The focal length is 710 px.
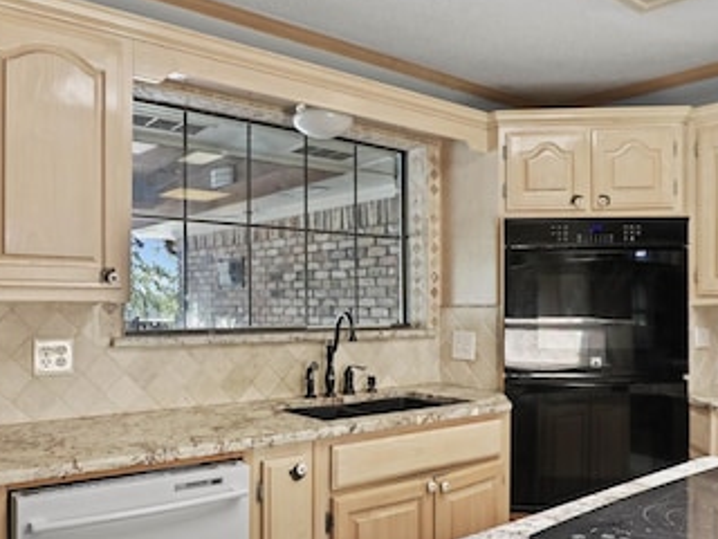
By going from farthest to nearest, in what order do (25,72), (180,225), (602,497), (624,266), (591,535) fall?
(624,266) > (180,225) > (25,72) > (602,497) > (591,535)

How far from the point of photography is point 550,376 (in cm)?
322

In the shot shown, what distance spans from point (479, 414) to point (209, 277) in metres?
1.19

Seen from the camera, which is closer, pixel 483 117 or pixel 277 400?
pixel 277 400

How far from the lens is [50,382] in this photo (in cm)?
225

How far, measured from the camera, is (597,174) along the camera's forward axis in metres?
3.28

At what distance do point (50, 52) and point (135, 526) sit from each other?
1330 millimetres

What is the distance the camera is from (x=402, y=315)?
349 centimetres

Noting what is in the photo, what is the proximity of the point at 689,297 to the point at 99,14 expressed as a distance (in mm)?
2652

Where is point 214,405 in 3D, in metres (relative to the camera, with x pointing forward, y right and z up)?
(2.65, -0.55, -0.52)

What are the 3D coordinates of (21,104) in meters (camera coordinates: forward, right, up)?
(1.95, -0.94, 0.45)

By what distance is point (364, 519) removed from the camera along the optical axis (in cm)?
236

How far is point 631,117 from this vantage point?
330cm

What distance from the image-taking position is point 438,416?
8.58 feet

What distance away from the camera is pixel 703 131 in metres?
3.26

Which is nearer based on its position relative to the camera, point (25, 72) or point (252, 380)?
point (25, 72)

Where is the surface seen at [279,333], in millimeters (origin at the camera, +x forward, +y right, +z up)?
(2921, -334, -268)

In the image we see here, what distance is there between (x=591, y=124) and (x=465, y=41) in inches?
29.5

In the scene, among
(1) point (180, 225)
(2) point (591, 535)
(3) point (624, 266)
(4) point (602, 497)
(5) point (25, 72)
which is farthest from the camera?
(3) point (624, 266)

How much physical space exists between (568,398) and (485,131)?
1.28 metres

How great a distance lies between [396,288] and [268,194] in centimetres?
85

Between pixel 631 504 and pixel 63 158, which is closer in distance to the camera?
pixel 631 504

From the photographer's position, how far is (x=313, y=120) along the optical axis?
2804 mm
